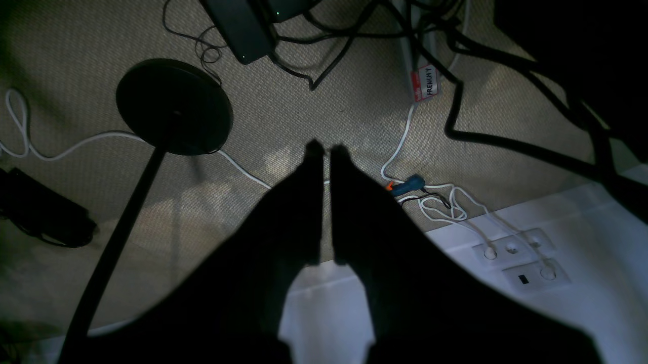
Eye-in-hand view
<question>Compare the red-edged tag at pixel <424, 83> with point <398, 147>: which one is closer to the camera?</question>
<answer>the red-edged tag at pixel <424, 83></answer>
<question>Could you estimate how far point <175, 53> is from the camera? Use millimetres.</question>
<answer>approximately 500 millimetres</answer>
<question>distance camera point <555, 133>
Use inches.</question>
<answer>approximately 28.7 inches</answer>
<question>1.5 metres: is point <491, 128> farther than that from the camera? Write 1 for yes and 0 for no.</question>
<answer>0</answer>
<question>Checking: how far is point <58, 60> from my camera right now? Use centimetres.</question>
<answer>approximately 48.8 centimetres</answer>
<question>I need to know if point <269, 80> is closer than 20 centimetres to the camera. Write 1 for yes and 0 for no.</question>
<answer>0</answer>
